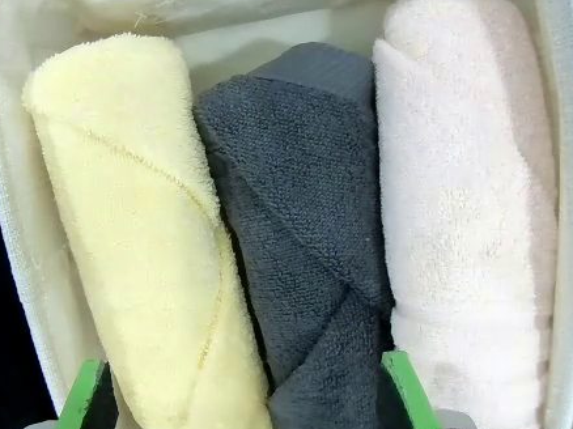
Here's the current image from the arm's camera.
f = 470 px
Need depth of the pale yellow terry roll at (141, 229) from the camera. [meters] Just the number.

0.179

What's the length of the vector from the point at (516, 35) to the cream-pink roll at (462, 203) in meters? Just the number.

0.065

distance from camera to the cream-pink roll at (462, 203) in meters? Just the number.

0.156

